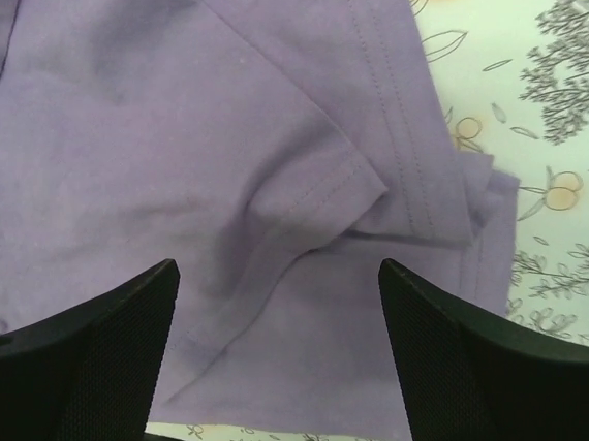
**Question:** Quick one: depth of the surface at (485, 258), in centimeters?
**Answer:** 16.7 centimeters.

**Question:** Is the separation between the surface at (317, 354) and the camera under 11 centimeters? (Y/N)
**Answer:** N.

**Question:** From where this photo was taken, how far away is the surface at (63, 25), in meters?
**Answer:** 0.170 meters.

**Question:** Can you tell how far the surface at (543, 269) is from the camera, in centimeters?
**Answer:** 16.3 centimeters.

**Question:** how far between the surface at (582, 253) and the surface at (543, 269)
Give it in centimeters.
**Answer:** 1.5 centimeters.

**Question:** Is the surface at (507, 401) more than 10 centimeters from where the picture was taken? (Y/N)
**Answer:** N.

